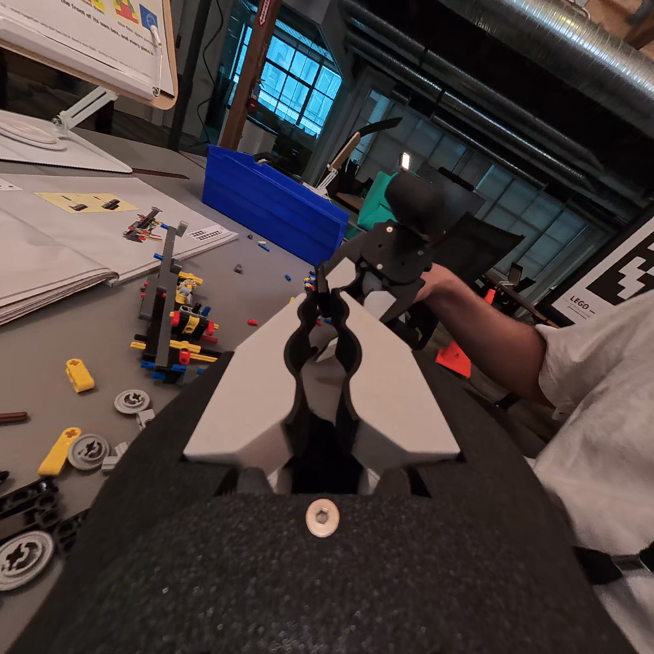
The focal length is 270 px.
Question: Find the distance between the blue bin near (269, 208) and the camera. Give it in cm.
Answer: 53 centimeters

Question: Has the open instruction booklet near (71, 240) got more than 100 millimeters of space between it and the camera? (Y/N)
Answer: Y

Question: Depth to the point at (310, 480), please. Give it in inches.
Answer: 8 inches

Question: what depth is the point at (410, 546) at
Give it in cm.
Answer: 5 centimeters

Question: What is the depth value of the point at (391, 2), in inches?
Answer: 160 inches

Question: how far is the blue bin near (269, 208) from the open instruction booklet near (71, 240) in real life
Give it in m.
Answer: 0.33 meters

